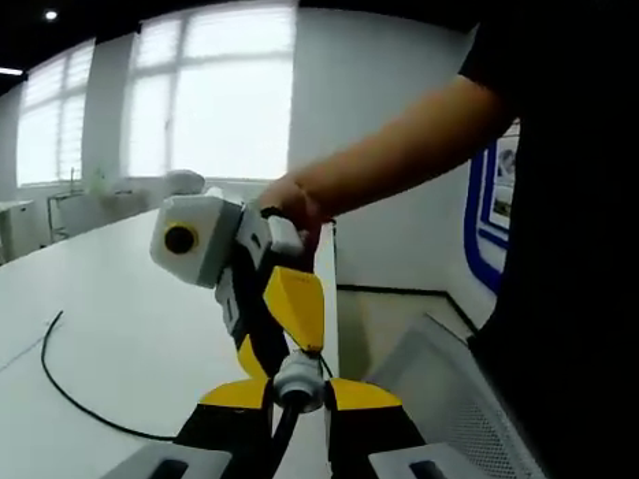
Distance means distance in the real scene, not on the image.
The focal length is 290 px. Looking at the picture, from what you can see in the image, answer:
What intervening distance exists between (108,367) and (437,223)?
8.275 feet

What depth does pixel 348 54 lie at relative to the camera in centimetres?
213.8

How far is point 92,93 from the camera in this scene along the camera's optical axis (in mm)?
2290

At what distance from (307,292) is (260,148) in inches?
98.14

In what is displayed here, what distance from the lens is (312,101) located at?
7.435 ft

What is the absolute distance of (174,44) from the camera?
2.195m

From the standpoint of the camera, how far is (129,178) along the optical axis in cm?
252.3

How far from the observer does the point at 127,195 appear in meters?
2.343

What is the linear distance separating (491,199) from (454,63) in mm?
1324

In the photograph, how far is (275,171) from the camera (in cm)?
248.8

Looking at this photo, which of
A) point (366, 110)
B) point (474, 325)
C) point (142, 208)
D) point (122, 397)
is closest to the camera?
point (122, 397)

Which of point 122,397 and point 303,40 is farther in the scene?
point 303,40

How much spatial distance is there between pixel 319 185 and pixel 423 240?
2.372 metres

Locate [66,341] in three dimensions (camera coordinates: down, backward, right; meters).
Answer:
(0.194, -0.369, -0.483)

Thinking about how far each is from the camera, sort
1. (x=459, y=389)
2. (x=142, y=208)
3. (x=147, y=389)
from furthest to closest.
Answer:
(x=142, y=208) > (x=147, y=389) > (x=459, y=389)

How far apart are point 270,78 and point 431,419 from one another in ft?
8.709

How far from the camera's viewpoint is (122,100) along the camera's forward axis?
7.589 ft

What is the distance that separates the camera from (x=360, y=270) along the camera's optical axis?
2.579m

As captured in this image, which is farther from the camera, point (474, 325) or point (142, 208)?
point (142, 208)

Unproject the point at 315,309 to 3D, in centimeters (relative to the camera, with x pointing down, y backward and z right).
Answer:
(3.5, -14.3, -0.2)

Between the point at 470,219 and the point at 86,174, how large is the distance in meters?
3.989

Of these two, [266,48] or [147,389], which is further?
[266,48]

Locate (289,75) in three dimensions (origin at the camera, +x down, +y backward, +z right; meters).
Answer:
(-1.451, -2.259, -0.241)
